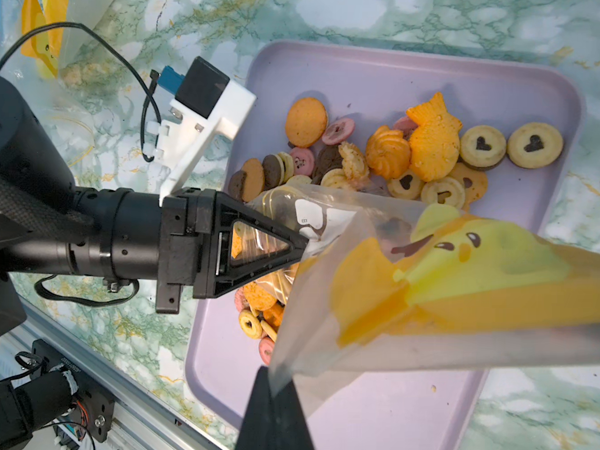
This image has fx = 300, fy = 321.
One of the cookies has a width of 3.5 centimetres.
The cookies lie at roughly 23.4 centimetres from the camera.
